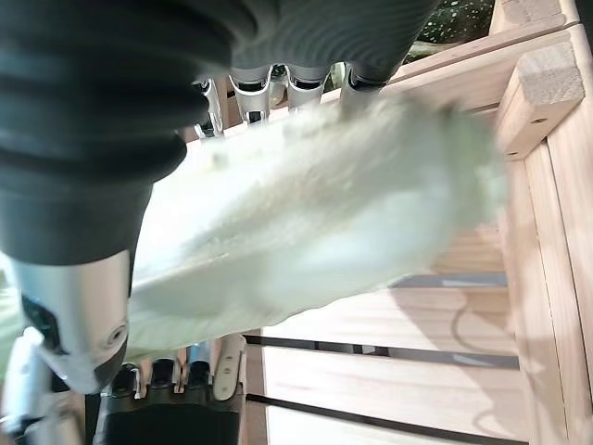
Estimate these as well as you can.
point (454, 110) depth (from camera) = 10.7 centimeters
measured distance point (271, 263) to point (454, 110) = 8.8 centimeters
depth of point (533, 125) = 22.6 centimeters
depth at point (421, 229) = 8.4 centimeters
viewer distance to point (159, 242) = 11.1 centimeters
estimated 3D distance, point (107, 403) to point (159, 242) = 11.0 centimeters
